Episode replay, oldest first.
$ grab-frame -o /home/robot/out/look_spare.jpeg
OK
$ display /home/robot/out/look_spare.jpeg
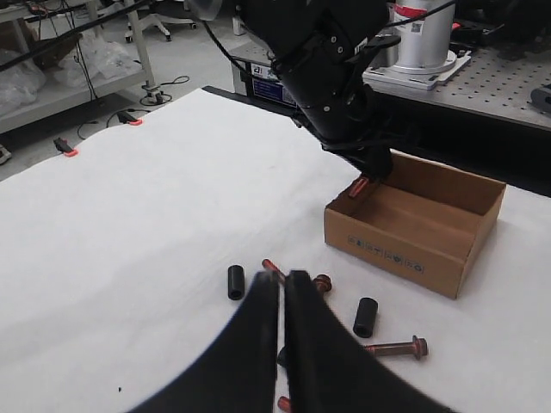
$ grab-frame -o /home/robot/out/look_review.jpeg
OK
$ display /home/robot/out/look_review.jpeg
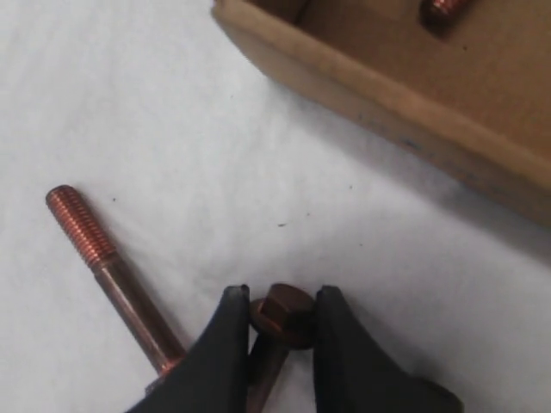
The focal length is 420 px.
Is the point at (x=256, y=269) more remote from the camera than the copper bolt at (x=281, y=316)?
Yes.
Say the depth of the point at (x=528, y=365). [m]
0.13m.
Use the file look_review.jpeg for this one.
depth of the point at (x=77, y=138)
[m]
0.14m.
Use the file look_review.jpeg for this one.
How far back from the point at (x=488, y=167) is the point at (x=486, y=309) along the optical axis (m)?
0.04m.
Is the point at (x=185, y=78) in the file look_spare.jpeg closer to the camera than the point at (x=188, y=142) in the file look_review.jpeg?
No.
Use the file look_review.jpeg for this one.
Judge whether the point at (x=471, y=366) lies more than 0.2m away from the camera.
No.
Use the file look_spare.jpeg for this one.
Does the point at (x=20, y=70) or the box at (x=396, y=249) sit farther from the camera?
The point at (x=20, y=70).
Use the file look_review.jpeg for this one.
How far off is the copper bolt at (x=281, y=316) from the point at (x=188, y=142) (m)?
0.06m.
